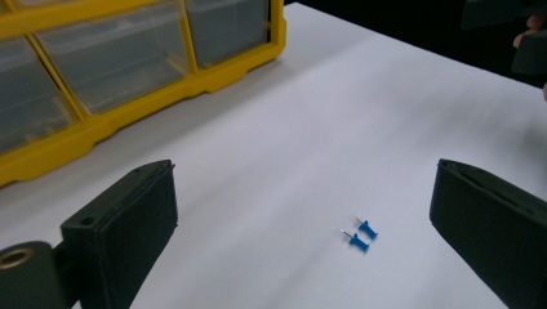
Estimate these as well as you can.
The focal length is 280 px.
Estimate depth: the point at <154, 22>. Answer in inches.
9.5 inches
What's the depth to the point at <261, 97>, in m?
0.328 meters
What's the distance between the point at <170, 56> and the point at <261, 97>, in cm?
10.6 centimeters
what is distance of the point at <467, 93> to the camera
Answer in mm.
341 millimeters
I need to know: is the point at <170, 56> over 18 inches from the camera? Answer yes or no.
No
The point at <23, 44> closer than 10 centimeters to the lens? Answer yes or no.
No
